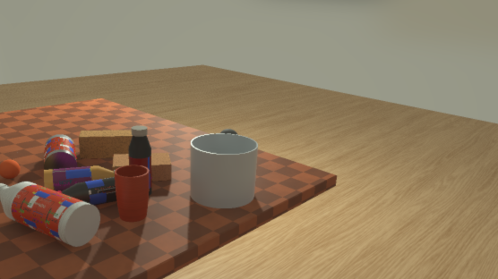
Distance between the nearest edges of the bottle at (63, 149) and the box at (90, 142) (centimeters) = 1 centimetre
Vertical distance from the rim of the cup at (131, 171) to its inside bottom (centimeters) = 8 centimetres
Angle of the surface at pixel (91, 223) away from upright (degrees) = 0 deg
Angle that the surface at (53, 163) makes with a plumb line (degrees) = 0 deg
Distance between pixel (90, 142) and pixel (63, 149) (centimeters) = 12 centimetres
